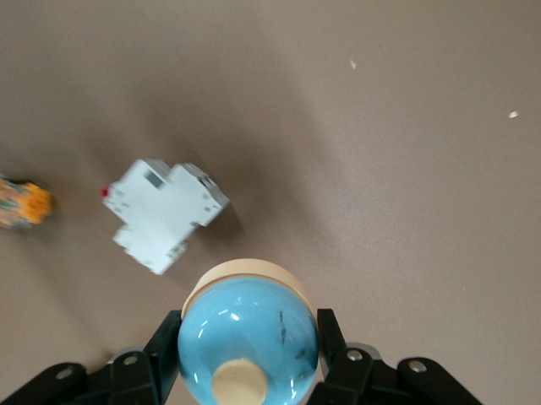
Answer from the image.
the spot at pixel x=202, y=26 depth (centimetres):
24.9
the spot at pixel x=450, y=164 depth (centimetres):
25.5
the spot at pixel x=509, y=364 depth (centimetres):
27.5
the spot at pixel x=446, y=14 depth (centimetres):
23.9
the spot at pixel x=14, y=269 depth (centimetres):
28.5
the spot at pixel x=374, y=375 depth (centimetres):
10.7
